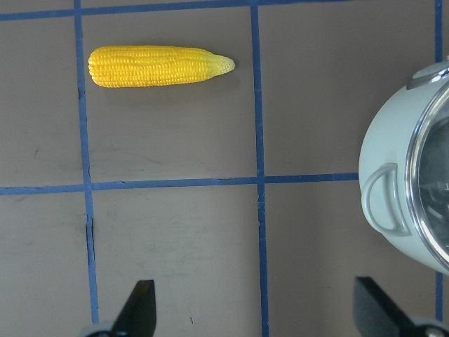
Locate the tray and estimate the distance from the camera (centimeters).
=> tray not found
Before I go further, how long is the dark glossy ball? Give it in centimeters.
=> not in frame
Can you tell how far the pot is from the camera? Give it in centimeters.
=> 32.8
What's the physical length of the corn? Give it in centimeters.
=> 18.2
